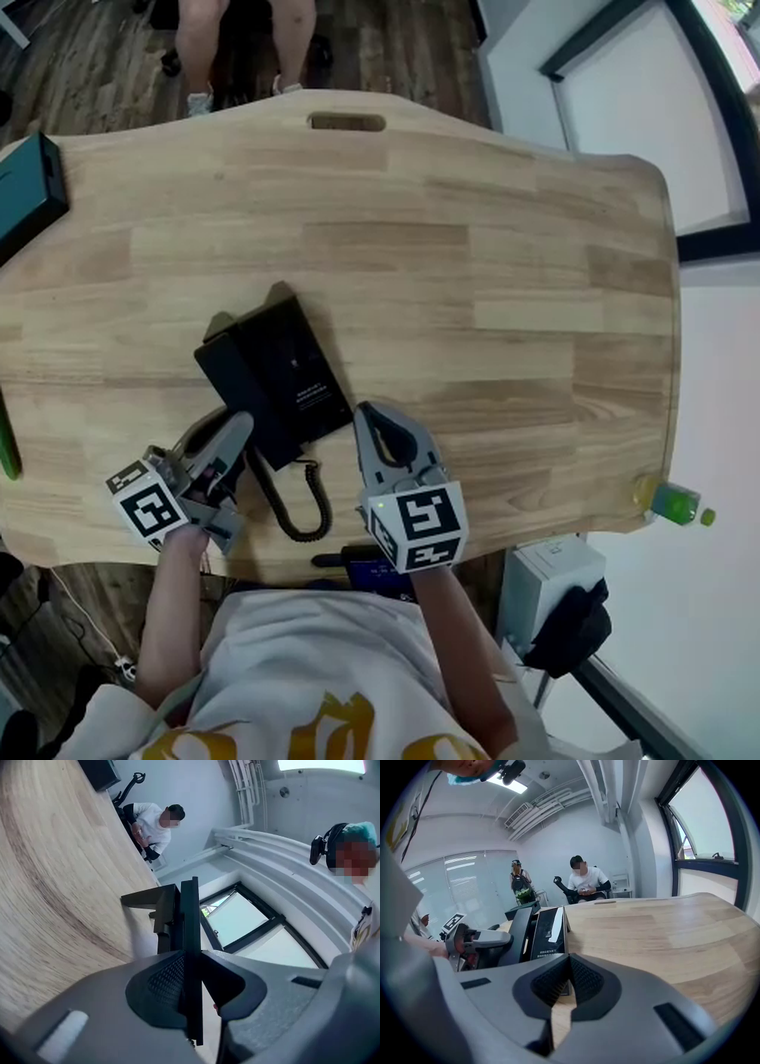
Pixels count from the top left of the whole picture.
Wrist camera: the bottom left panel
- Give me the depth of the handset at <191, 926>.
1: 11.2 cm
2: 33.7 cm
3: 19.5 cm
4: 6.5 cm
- 1: 11.2 cm
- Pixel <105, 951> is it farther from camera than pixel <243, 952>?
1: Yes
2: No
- 2: No
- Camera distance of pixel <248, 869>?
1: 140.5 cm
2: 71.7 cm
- 1: 140.5 cm
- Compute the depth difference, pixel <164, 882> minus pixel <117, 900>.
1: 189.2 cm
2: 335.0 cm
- 1: 189.2 cm
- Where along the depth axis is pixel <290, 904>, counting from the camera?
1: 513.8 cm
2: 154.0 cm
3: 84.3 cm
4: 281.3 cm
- 3: 84.3 cm
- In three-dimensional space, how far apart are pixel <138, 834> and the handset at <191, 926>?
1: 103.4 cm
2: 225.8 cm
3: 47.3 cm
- 1: 103.4 cm
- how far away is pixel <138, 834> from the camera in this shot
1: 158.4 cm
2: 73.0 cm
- 2: 73.0 cm
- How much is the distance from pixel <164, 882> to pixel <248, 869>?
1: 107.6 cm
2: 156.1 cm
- 2: 156.1 cm
